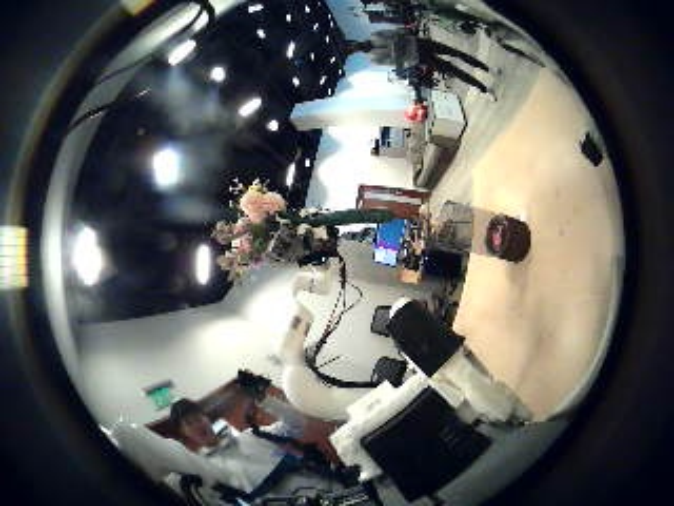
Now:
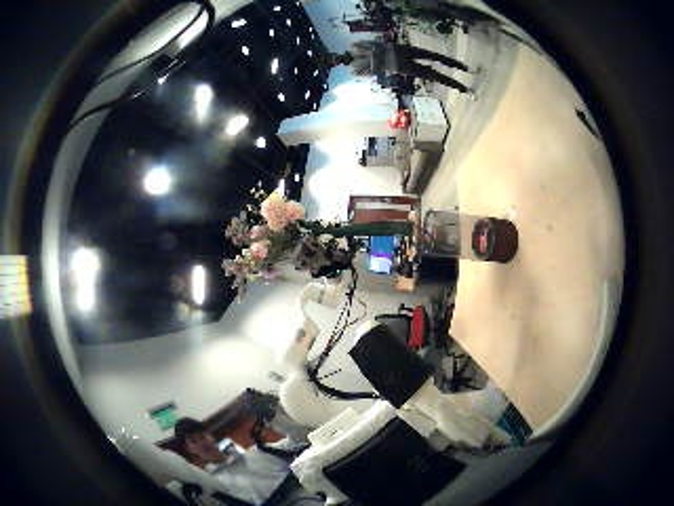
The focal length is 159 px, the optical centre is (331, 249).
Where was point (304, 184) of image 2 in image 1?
[314, 170]
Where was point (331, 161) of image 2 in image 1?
[343, 148]
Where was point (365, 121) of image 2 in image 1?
[381, 110]
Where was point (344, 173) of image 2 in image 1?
[356, 162]
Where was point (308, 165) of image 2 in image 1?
[319, 151]
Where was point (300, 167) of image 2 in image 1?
[311, 153]
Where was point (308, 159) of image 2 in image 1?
[320, 145]
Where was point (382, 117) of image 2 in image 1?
[399, 106]
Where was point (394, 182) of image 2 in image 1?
[406, 175]
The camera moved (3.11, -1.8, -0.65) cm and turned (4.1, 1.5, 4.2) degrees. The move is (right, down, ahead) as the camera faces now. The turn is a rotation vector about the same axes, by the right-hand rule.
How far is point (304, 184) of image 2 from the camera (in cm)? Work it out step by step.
Same point in image 1: (314, 170)
Lens distortion: small
Without the rotation = (314, 170) rotated by (-4.1, -1.5, -4.2) degrees = (305, 185)
Shift in x = 305 − 304 = 1 px, too small to triangulate
Depth ≈ 505.5 cm
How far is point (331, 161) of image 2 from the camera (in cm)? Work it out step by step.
Same point in image 1: (343, 148)
Lens distortion: too large to triangulate
Depth ≈ 488.4 cm
